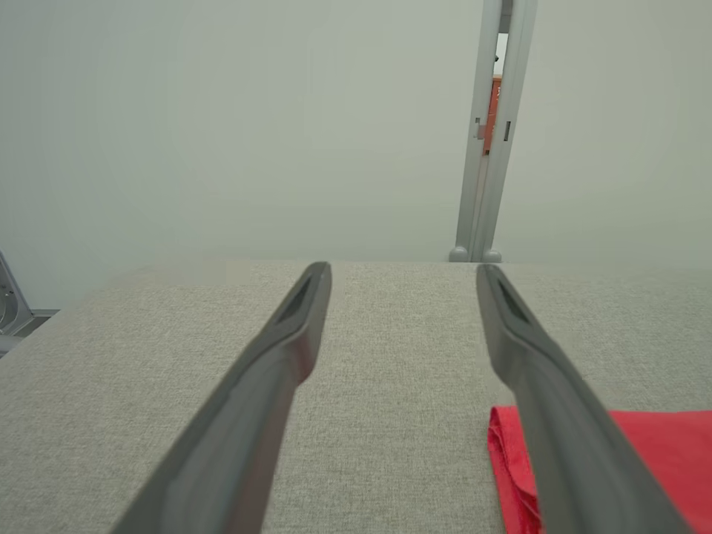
**delta depth point (162, 27) vs point (409, 434)?**
About 35.8 centimetres.

**Please give distance of point (343, 61) from point (409, 434).**
About 58.4 centimetres.

**Is it more than 44 centimetres from the camera to point (224, 78)?**
Yes.

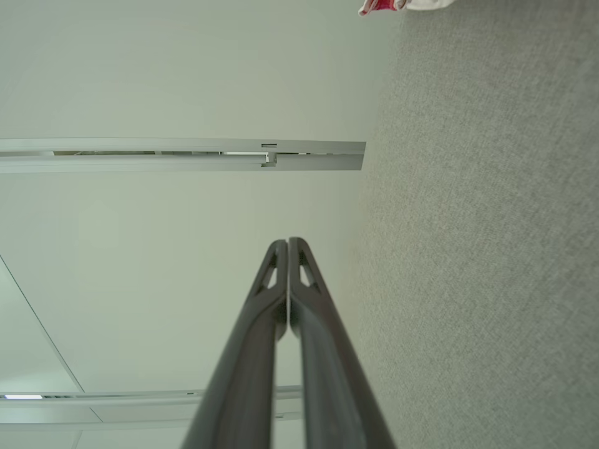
**delta depth point (286, 78) vs point (594, 118)?**
About 50.2 centimetres.

**Please give distance of point (594, 118) from point (103, 126).**
About 77.4 centimetres.

**Is it more than 200 centimetres from the camera to point (350, 132)?**
No.

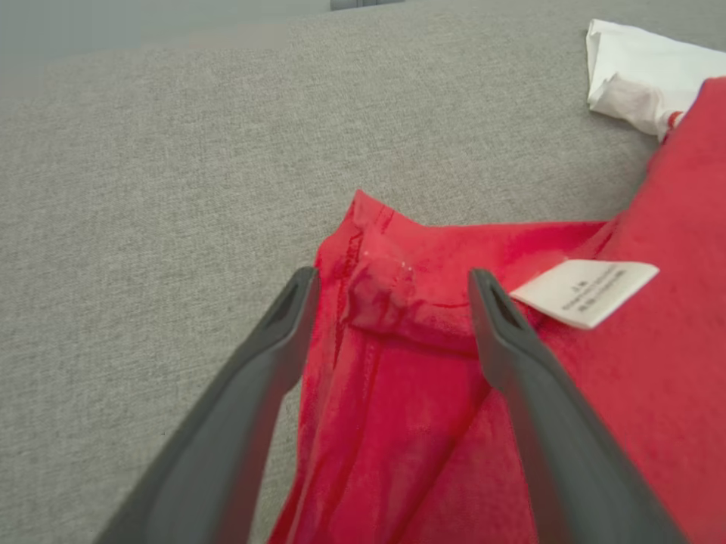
**delta depth point (53, 43) vs point (248, 369)?**
About 40.1 centimetres.

**Please give distance of point (27, 390) from point (724, 449).**
About 21.8 centimetres.

**Is it more than 5 centimetres from the camera to point (665, 214)?**
Yes.

